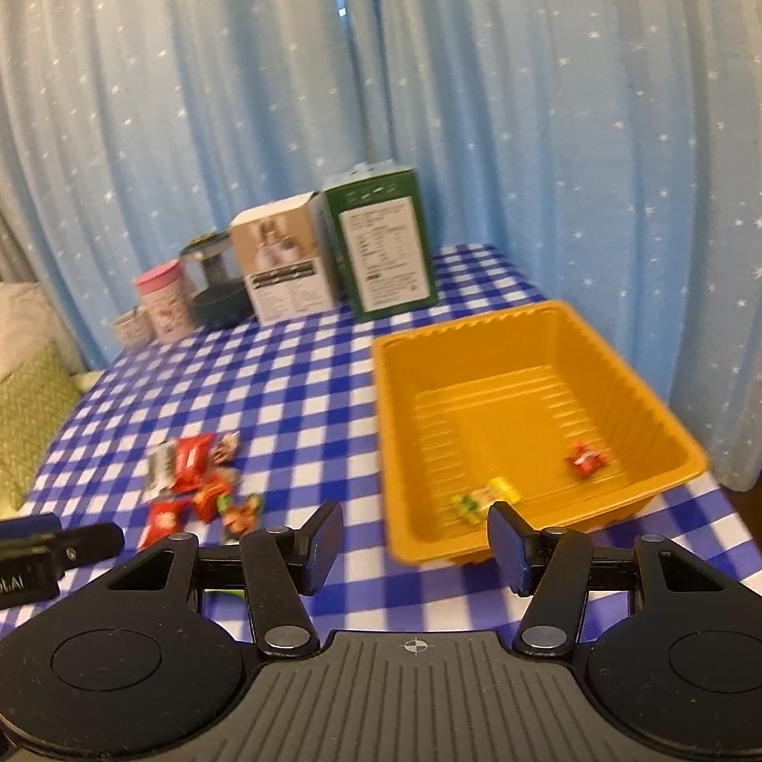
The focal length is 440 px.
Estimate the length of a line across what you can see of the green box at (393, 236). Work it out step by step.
Physical span ~ 12.9 cm
Edge pixels: (333, 249), (426, 229)
Span in the image = sqrt((426 - 333)**2 + (249 - 229)**2) = 95 px
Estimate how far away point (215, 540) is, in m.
0.36
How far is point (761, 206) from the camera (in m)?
0.64
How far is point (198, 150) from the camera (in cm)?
79.7
